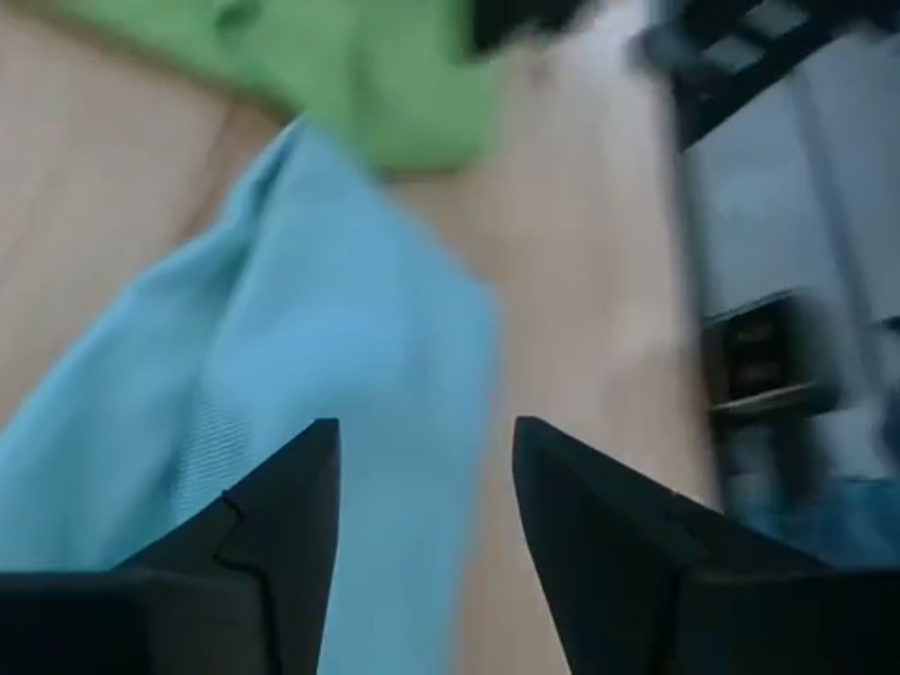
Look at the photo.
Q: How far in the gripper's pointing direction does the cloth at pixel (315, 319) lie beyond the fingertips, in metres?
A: 0.067
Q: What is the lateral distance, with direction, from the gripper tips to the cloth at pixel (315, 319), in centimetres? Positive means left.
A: 2.7
